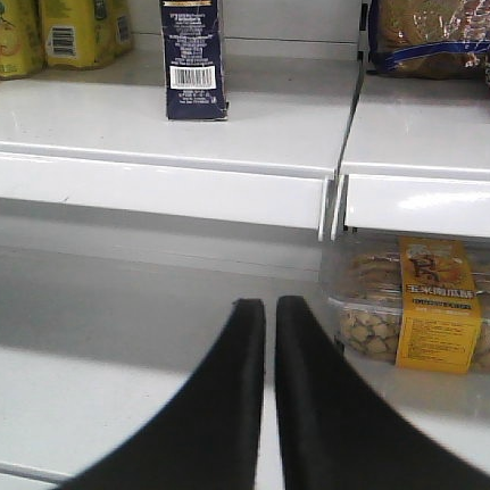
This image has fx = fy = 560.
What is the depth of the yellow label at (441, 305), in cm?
53.0
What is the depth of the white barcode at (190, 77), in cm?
39.1
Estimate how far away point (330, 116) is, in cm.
42.0
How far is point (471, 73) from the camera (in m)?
0.50
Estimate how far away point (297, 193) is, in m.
0.32
